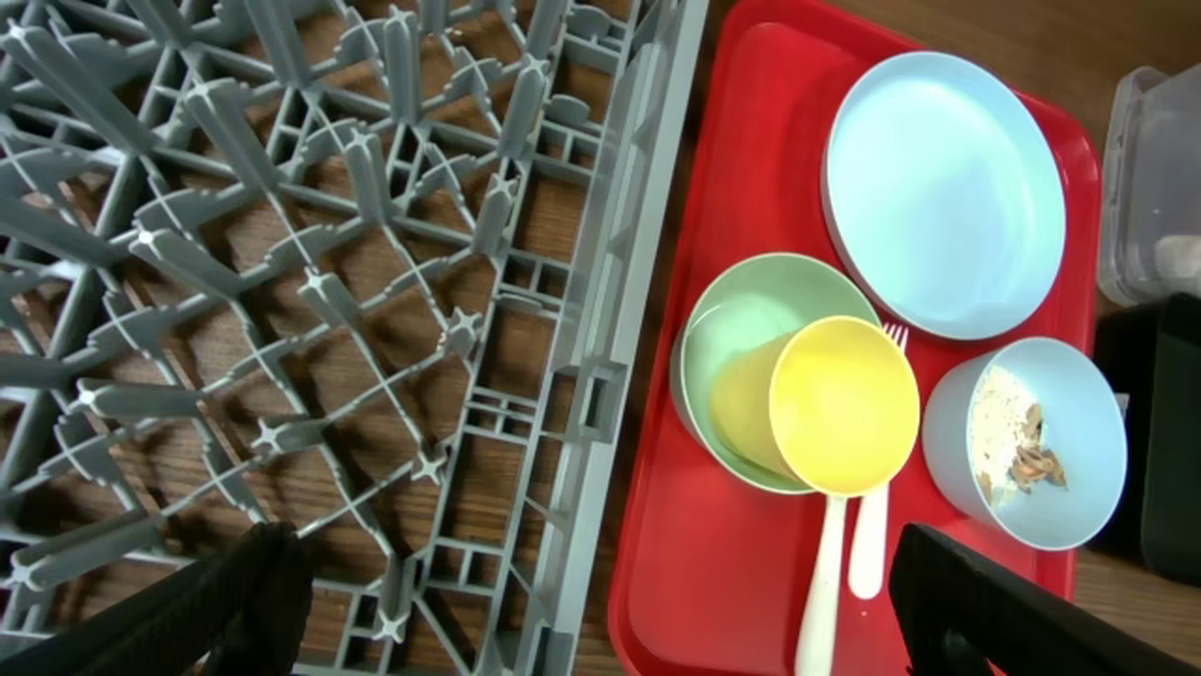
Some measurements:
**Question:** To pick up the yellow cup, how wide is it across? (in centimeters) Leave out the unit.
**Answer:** 8.5

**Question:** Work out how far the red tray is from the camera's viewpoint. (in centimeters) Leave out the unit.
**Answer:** 33.2

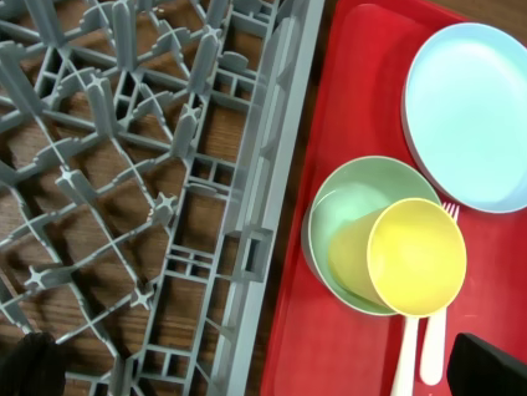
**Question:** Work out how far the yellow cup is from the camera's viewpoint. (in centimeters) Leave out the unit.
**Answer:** 32.0

